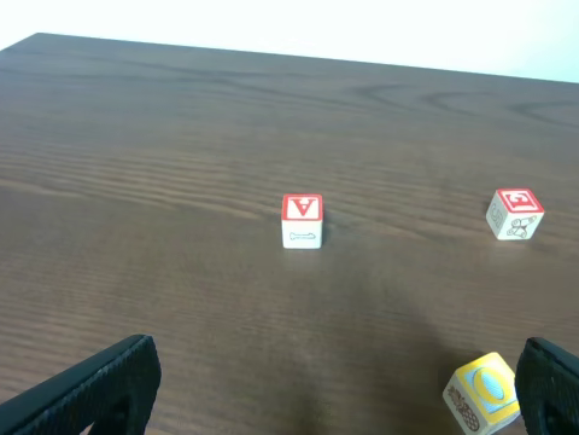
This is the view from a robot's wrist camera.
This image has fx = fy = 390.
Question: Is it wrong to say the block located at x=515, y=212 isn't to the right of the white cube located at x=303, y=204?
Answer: yes

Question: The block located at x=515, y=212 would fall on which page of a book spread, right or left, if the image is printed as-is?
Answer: right

